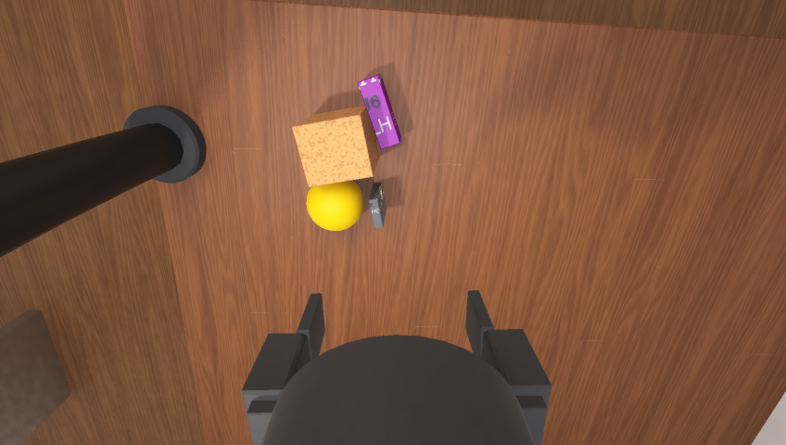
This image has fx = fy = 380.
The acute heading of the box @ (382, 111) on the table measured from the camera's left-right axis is 71°.
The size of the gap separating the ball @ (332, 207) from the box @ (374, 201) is 1 cm.
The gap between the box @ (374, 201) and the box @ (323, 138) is 3 cm.
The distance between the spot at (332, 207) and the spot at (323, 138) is 8 cm.
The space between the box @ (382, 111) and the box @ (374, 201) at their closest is 5 cm.
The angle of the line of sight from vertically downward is 23°.
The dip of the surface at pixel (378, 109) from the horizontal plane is 0°.
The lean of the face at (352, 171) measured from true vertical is 90°.
